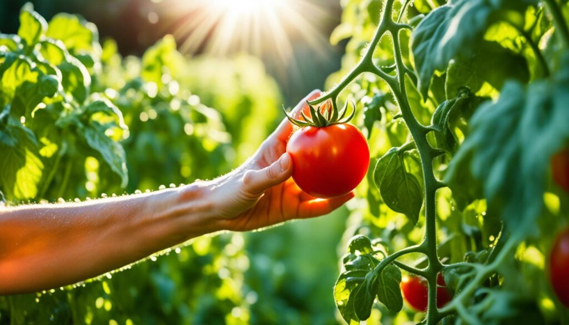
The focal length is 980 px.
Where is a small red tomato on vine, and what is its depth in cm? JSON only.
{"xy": [327, 153], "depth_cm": 87.9}
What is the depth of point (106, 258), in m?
1.042
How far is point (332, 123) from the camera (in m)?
0.915
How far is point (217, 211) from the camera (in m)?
1.003
